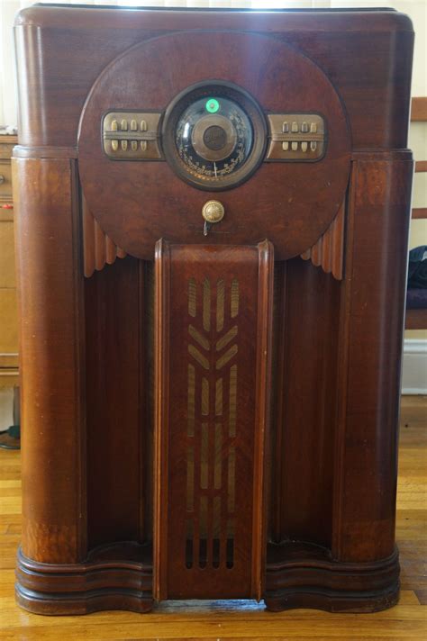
The wooden column at 49,359: how wide?

11 centimeters.

From where this photo was taken, how far away is the grille wood fret at 212,417?

223 centimeters.

Teleop here, how wide is the round tuning dial so I can set the jaws?

18 centimeters.

How wide must the gripper open to fit around the grille wood fret at 212,417?

19 centimeters.

Before I go further, how long is the grille wood fret at 212,417?

59 centimeters.

